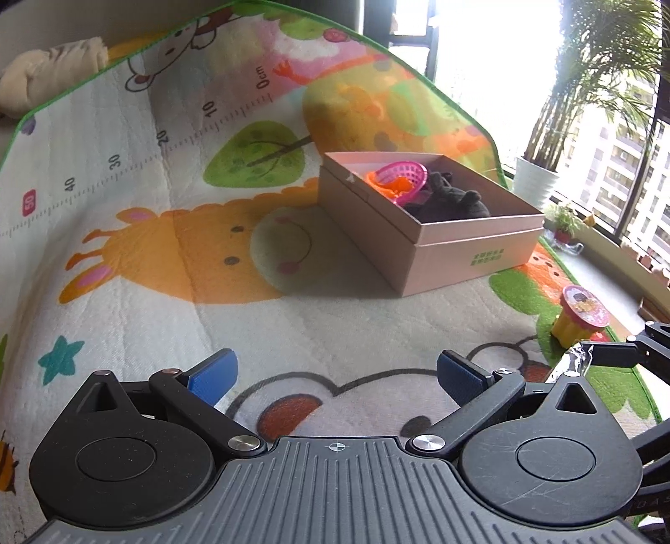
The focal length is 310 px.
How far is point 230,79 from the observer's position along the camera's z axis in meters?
0.443

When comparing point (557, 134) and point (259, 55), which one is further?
point (557, 134)

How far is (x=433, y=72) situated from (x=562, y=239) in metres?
1.928

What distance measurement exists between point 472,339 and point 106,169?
60.8cm

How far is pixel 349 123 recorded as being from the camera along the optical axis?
0.458 meters

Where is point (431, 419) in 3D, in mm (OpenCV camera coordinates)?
(58, 88, 172)

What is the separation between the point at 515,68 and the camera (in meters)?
1.866

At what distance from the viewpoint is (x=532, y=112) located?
6.245 ft

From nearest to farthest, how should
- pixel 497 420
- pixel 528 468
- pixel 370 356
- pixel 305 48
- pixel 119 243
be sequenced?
pixel 528 468 → pixel 497 420 → pixel 370 356 → pixel 119 243 → pixel 305 48

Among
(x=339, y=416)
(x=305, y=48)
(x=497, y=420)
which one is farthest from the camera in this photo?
(x=305, y=48)

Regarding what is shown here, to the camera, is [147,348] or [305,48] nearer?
[147,348]

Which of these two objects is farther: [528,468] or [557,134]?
[557,134]

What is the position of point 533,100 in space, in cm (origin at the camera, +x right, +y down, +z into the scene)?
(159.7, -142.3, 186.4)

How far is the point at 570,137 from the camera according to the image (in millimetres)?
1386

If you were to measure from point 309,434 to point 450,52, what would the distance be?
10.458 ft

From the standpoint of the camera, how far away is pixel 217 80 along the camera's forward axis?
0.444m

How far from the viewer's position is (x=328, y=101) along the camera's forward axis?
44.7 cm

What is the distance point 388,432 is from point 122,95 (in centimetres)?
70.3

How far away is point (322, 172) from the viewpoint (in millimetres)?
370

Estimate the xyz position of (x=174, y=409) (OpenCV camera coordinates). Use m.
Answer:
(-0.043, 0.035, 0.070)

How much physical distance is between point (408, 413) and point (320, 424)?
0.054m

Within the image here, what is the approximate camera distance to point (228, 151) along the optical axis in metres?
0.463

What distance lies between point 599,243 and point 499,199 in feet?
6.014
